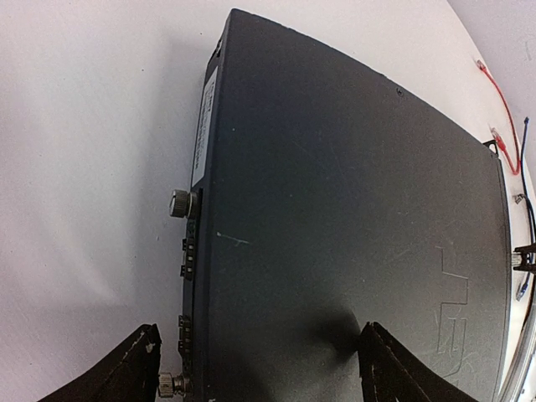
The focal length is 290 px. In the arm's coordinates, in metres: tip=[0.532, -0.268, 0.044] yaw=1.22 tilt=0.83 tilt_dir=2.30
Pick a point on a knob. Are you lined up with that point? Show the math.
Knob: at (182, 205)
Where the gripper would land if it went straight down: (259, 343)
Error right in the image ≈ -0.029 m
Error up in the image ≈ 0.049 m
Image right, in the arm's axes = (cos(yaw), sin(yaw)) = (cos(1.22), sin(1.22)) = (0.344, 0.939)
Image up, in the arm's axes = (-sin(yaw), cos(yaw)) = (-0.939, 0.344)
Move = error right × image right + error up × image up = -0.029 × (0.344, 0.939) + 0.049 × (-0.939, 0.344) = (-0.056, -0.010) m
New position = tip + move = (0.532, -0.268) + (-0.056, -0.010) = (0.476, -0.278) m
Length of the move = √((-0.056)² + (-0.010)²) = 0.057 m
Lined up (within 0.02 m)? 0.057 ≥ 0.02, so no
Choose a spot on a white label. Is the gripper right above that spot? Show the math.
White label: at (202, 154)
Where the gripper would land if it went straight down: (259, 343)
Error right in the image ≈ -0.024 m
Error up in the image ≈ 0.066 m
Image right, in the arm's axes = (cos(yaw), sin(yaw)) = (cos(1.22), sin(1.22)) = (0.344, 0.939)
Image up, in the arm's axes = (-sin(yaw), cos(yaw)) = (-0.939, 0.344)
Move = error right × image right + error up × image up = -0.024 × (0.344, 0.939) + 0.066 × (-0.939, 0.344) = (-0.070, 0.000) m
New position = tip + move = (0.532, -0.268) + (-0.070, 0.000) = (0.462, -0.268) m
Length of the move = √((-0.070)² + 0.000²) = 0.070 m
Lined up (within 0.02 m)? 0.070 ≥ 0.02, so no
